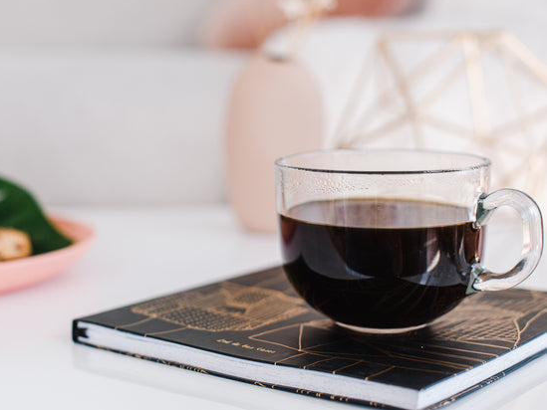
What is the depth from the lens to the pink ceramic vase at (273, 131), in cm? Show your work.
Edges: (287, 61), (258, 232)
Real size parallel to the image plane ≈ 13.0 cm
Apparent size = √((287 - 258)² + (232 - 61)²) = 173 px
Focal length ≈ 1590 px
Depth = focal length · real size / apparent size = 1590 · 13.0 / 173 = 119.5 cm
